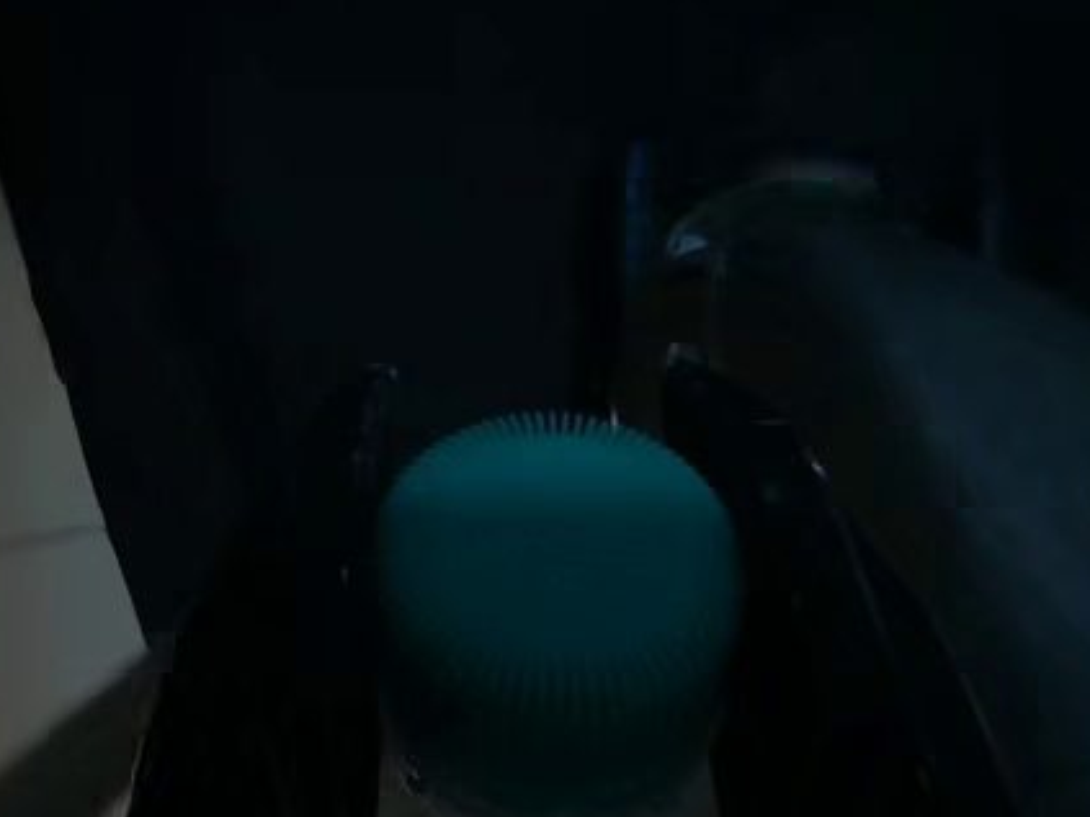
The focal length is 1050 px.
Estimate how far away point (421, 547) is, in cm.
7.7
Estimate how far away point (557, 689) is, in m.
0.072
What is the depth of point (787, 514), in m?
0.078
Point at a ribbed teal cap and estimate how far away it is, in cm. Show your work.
Pixel: (560, 573)
Edges: (382, 624), (735, 624)
Span in the image = 735 - 382 = 353 px
Real span ≈ 2.5 cm
Depth = focal length × real span / span in the image = 1050 × 2.5 / 353 = 7.4 cm
